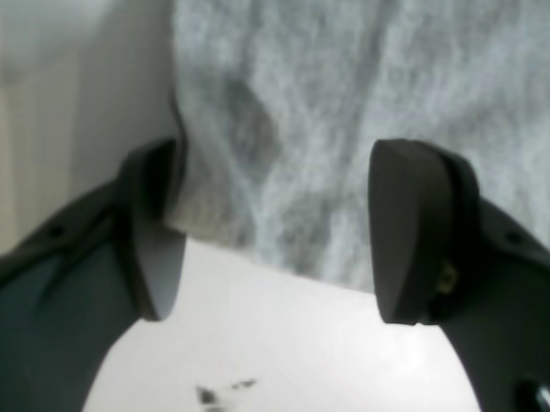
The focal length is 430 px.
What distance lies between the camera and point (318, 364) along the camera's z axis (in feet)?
0.45

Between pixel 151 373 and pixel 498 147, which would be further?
pixel 498 147

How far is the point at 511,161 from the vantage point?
0.549 ft

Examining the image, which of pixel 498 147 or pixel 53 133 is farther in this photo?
pixel 498 147

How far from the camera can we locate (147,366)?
114 mm

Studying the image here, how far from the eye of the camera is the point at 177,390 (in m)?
0.12

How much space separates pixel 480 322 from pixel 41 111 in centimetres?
10.6

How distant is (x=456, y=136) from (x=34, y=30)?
0.14 meters

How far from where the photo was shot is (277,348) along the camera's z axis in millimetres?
130

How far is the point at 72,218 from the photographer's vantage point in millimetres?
80

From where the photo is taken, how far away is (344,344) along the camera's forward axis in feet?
0.46

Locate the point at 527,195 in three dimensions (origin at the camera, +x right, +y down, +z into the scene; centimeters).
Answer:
(10.3, -0.4, 17.1)

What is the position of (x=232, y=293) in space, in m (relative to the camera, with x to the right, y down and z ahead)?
(-0.012, 0.025, 0.123)

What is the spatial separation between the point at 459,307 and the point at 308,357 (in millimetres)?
63

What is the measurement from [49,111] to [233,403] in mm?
93

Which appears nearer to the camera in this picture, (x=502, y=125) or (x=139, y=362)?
(x=139, y=362)

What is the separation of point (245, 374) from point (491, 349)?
7.2 centimetres

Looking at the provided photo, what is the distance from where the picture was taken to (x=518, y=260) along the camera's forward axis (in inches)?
2.74

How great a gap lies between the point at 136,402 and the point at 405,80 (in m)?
0.13

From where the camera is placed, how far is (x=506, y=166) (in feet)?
0.55

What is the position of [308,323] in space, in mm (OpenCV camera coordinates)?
(11, 37, 134)
